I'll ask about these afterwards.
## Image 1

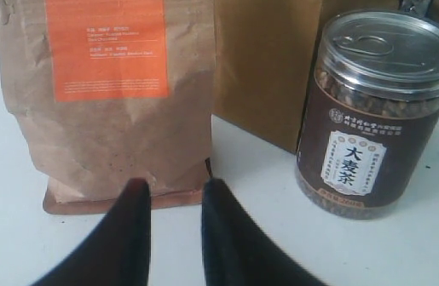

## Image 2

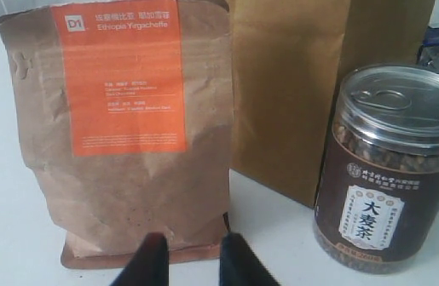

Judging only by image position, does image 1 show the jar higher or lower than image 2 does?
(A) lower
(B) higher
B
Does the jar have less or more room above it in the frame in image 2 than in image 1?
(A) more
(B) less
A
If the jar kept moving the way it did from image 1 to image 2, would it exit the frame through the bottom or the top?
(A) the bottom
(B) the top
A
